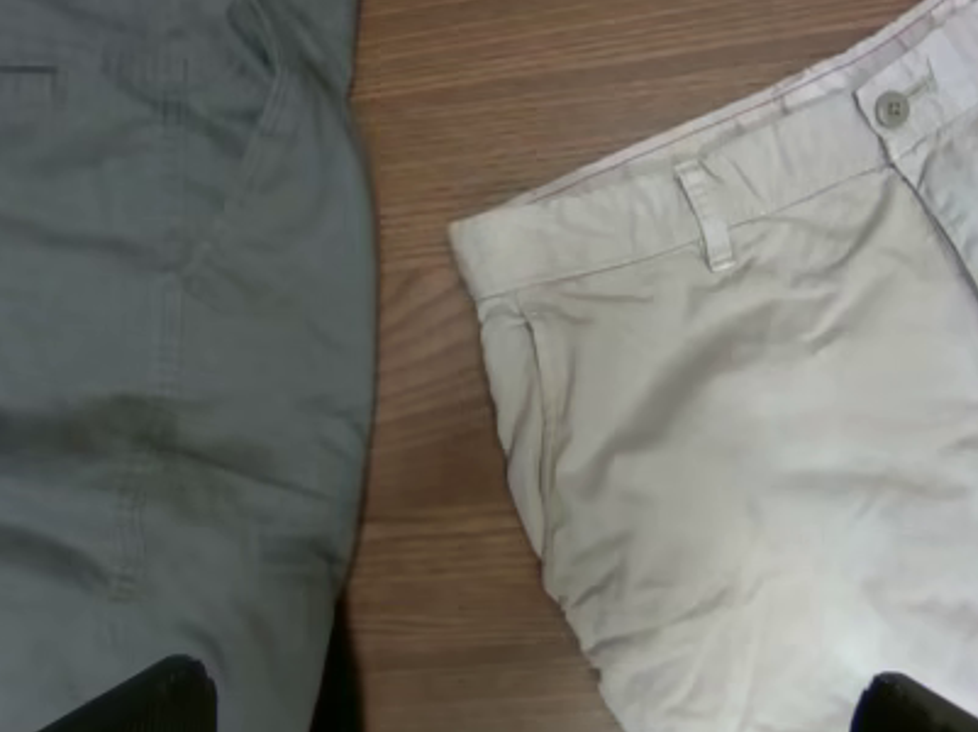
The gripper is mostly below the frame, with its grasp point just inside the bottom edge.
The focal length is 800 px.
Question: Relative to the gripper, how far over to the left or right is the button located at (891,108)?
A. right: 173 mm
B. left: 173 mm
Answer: A

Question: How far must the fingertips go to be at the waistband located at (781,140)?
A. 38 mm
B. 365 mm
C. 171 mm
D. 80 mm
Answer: B

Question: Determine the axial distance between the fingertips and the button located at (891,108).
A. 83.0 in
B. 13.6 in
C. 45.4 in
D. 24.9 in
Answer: B

